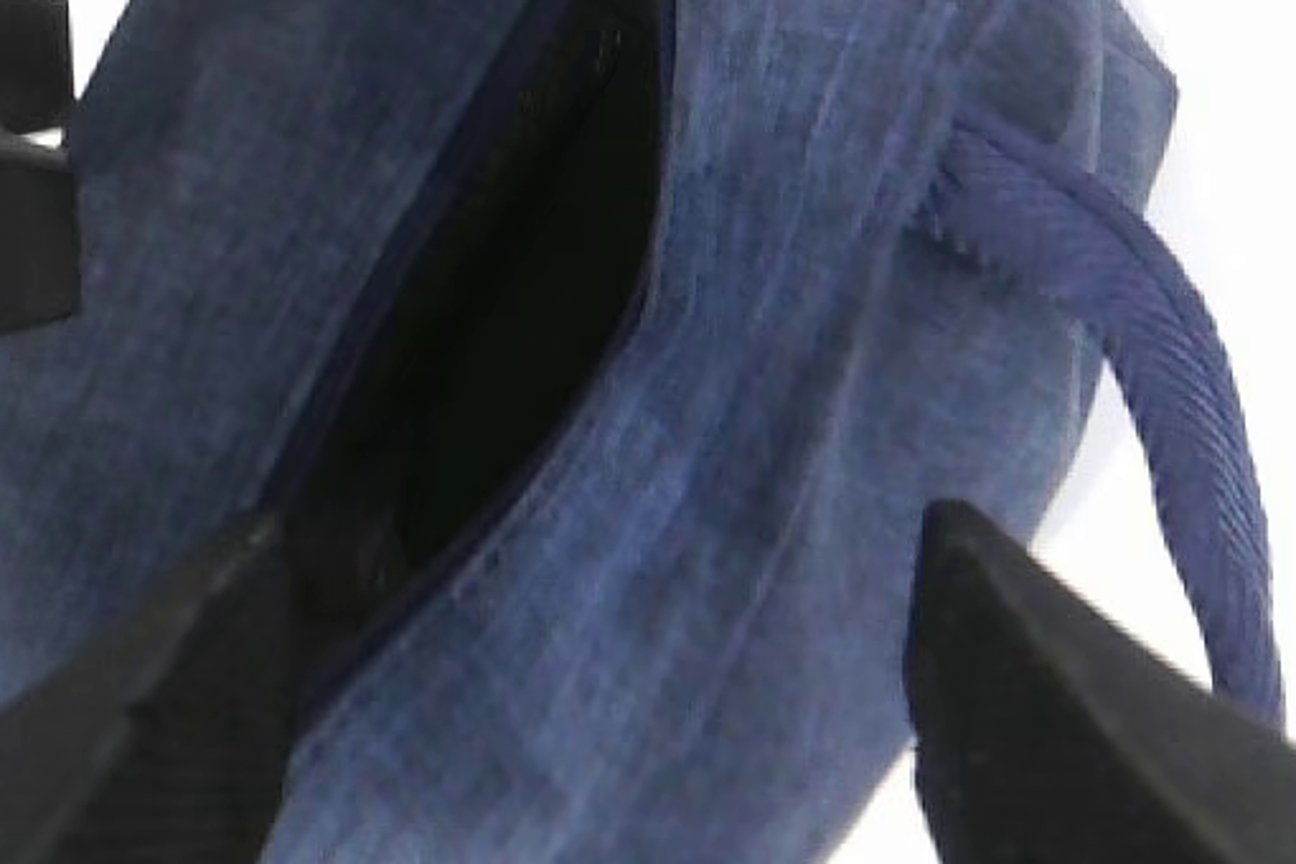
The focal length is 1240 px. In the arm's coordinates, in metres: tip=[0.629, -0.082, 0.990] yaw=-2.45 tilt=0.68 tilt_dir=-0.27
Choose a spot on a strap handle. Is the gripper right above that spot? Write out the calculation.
Strap handle: pixel (1160, 379)
Going straight down, the gripper lands at: (931, 517)
Gap right in the picture ≈ 0.052 m
Gap up in the picture ≈ 0.022 m
Picture right, in the arm's axes = (cos(yaw), sin(yaw)) = (cos(-2.45), sin(-2.45)) = (-0.770, -0.638)
Picture up, in the arm's axes = (-sin(yaw), cos(yaw)) = (0.638, -0.770)
Move = gap right · picture right + gap up · picture up = 0.052 · (-0.770, -0.638) + 0.022 · (0.638, -0.770) = (-0.026, -0.050) m
Target = tip + move = (0.629, -0.082) + (-0.026, -0.050) = (0.603, -0.132) m
Distance to move = √((-0.026)² + (-0.050)²) = 0.056 m
Lined up (within 0.02 m)? 0.056 ≥ 0.02, so no
